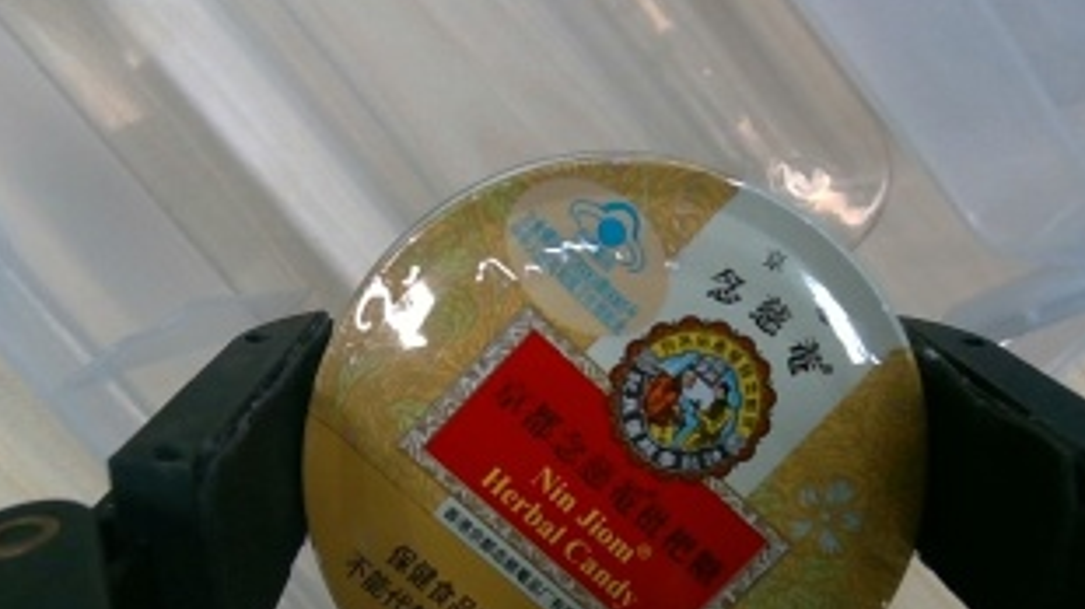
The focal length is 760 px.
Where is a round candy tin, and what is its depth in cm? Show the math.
Pixel: (617, 418)
Edges: (309, 444), (922, 444)
Size in pixels = 922 - 309 = 613 px
True size ~ 6.0 cm
Distance = focal length * true size / size in pixels = 760 * 6.0 / 613 = 7.4 cm
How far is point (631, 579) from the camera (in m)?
0.073
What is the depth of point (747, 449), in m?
0.072
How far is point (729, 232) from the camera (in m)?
0.069
